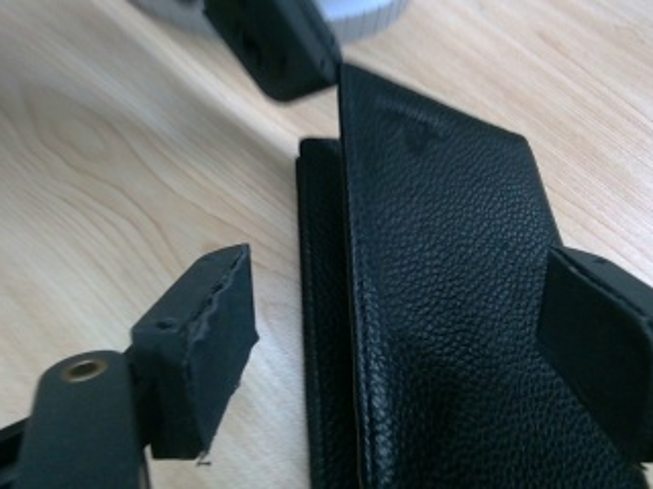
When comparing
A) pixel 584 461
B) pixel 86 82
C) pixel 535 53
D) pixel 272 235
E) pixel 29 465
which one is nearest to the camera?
pixel 29 465

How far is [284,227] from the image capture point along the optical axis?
0.16 metres

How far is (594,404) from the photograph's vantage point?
0.07 meters

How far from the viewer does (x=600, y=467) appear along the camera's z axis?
10.0 centimetres

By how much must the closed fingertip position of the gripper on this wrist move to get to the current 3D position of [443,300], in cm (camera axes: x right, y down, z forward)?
(1.3, 0.8, -0.1)

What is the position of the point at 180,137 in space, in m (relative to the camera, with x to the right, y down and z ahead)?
(-0.056, -0.041, 0.174)

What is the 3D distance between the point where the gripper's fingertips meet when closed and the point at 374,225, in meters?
0.01

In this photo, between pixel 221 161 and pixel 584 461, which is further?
pixel 221 161

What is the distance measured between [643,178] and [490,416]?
0.17 metres

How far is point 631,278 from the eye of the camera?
7.6 cm

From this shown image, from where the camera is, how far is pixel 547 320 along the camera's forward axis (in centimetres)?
8.9

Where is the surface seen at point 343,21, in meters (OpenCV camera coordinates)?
(0.008, -0.103, 0.204)

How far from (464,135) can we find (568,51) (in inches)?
5.29

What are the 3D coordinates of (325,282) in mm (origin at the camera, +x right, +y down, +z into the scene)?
(0, 12, 147)

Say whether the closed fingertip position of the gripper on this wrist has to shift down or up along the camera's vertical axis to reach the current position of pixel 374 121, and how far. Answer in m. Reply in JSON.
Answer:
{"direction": "up", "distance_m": 0.045}

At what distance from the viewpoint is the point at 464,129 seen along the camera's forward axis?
0.16 meters

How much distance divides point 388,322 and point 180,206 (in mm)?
95

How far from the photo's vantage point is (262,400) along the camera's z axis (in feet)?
0.43

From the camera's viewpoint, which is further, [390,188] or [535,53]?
[535,53]

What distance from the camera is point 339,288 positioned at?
0.15 metres

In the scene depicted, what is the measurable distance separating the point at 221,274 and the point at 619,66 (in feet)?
0.87

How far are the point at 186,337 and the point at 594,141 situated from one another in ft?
0.71

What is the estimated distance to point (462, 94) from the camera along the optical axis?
0.21 meters

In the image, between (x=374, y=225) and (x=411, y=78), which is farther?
(x=411, y=78)

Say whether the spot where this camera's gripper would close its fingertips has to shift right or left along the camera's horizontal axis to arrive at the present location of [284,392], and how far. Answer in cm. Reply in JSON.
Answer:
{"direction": "left", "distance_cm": 2.9}

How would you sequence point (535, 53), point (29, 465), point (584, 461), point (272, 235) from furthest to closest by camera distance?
point (535, 53) → point (272, 235) → point (584, 461) → point (29, 465)

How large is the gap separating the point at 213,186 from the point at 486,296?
4.08 inches
